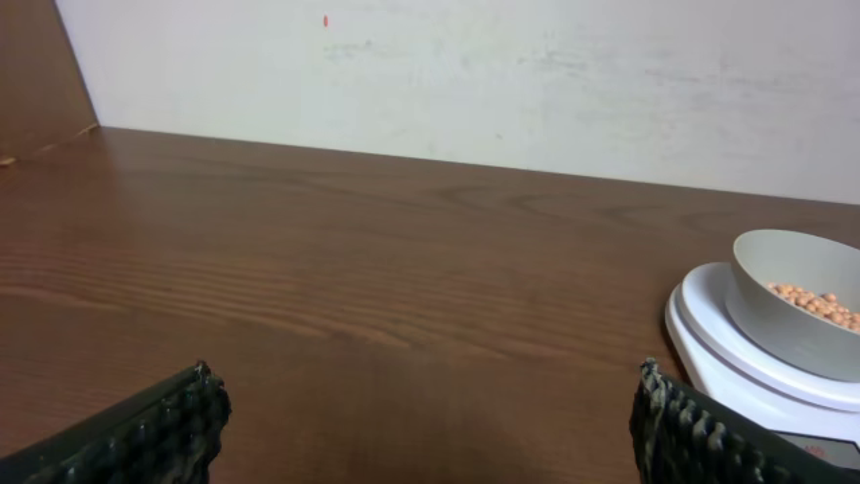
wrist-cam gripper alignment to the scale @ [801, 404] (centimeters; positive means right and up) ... [+23, -14]
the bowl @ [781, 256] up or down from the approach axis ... down
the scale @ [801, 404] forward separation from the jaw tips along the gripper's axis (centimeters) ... 13
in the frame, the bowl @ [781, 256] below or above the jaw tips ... above
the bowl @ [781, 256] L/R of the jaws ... right
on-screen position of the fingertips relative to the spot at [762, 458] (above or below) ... above
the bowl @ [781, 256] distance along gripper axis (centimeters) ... 22
